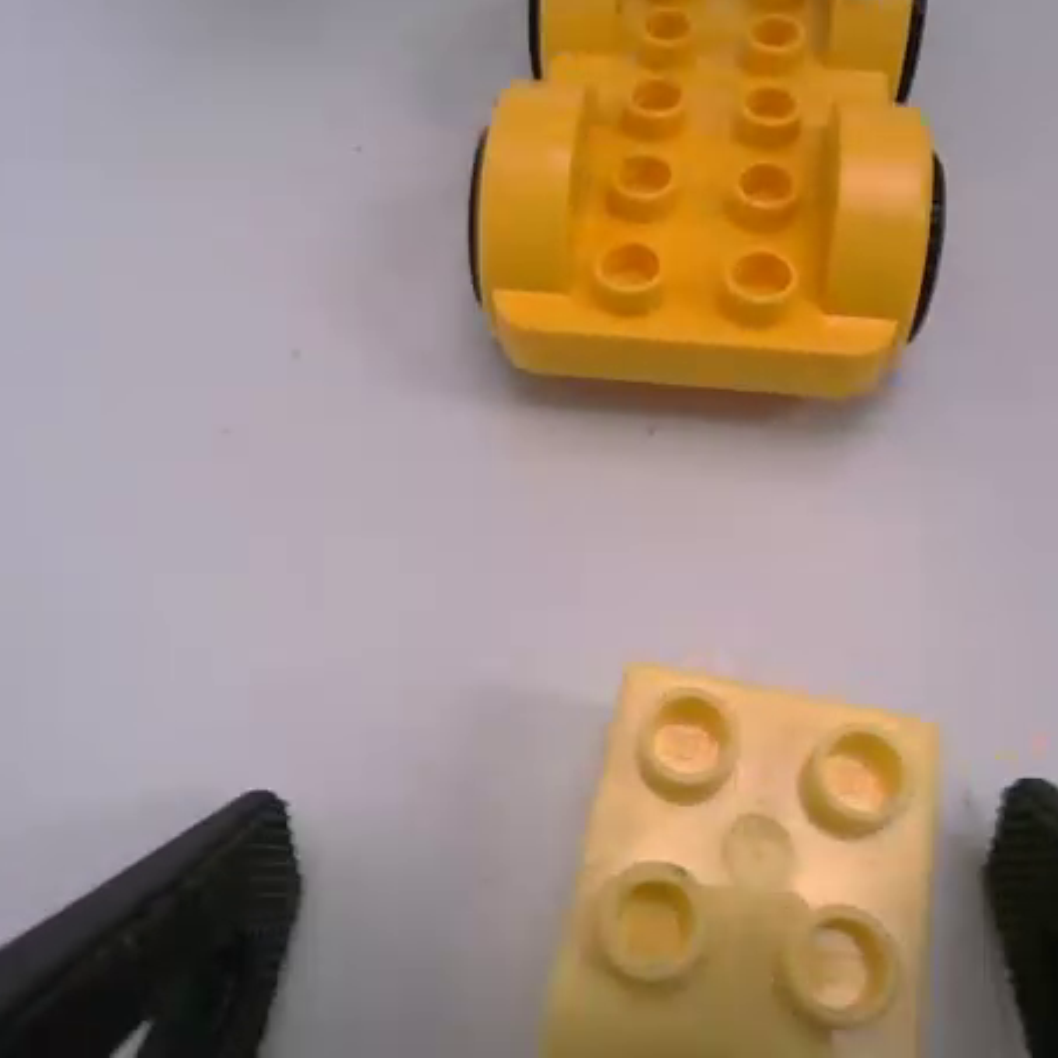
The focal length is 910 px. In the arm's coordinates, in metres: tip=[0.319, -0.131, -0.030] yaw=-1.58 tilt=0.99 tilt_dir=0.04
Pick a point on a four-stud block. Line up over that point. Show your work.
Four-stud block: pixel (681, 935)
Spot straight below the gripper: (646, 837)
Error right in the image ≈ 0.004 m
Error up in the image ≈ -0.010 m
Image right, in the arm's axes = (cos(yaw), sin(yaw)) = (cos(-1.58), sin(-1.58)) = (-0.009, -1.000)
Image up, in the arm's axes = (-sin(yaw), cos(yaw)) = (1.000, -0.009)
Move = error right * image right + error up * image up = 0.004 * (-0.009, -1.000) + (-0.010) * (1.000, -0.009) = (-0.010, -0.004) m
New position = tip + move = (0.319, -0.131) + (-0.010, -0.004) = (0.309, -0.135) m
Length of the move = sqrt((-0.010)^2 + (-0.004)^2) = 0.011 m
Already lined up (within 0.02 m)? 0.011 < 0.02, so yes
